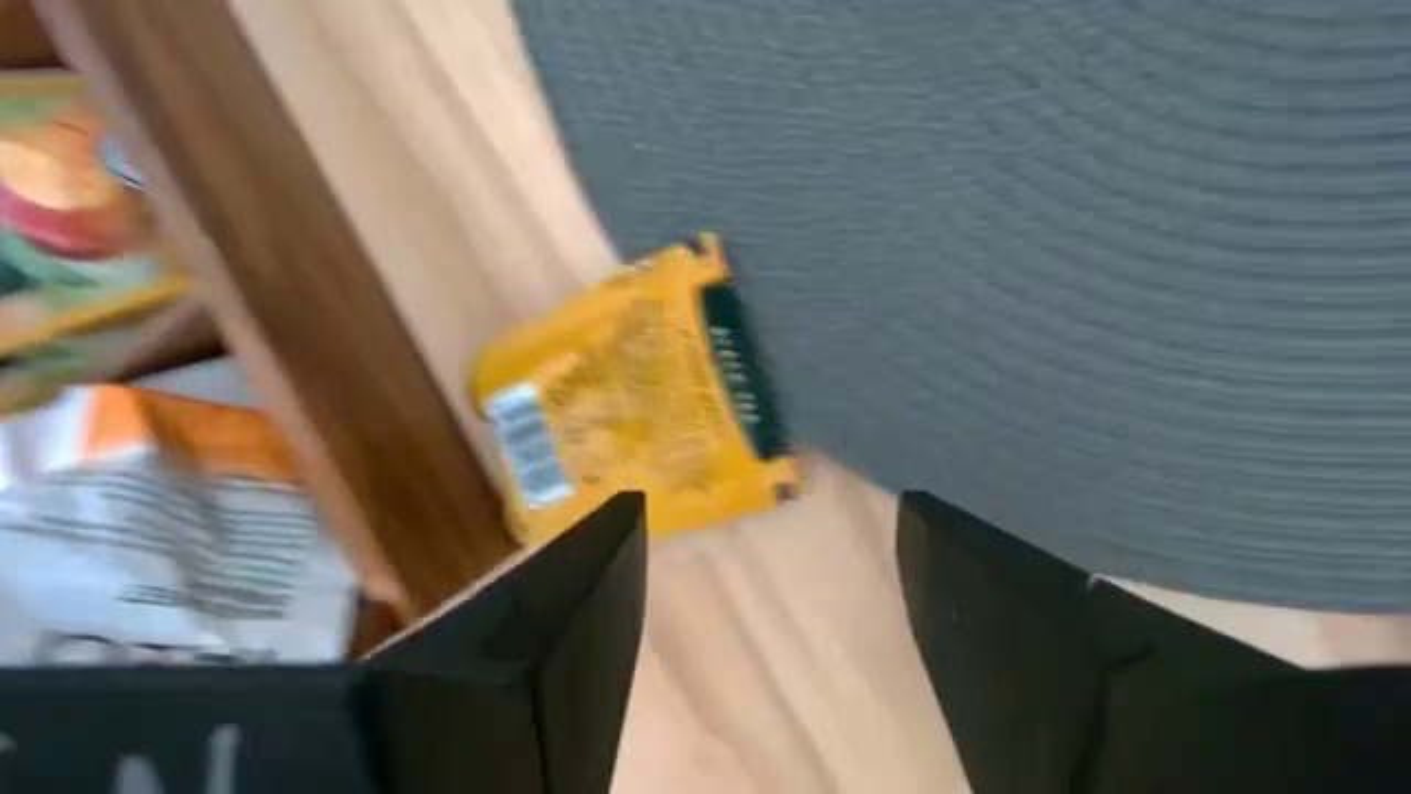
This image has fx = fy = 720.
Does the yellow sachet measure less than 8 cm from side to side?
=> Yep.
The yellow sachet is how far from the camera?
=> 17 cm.
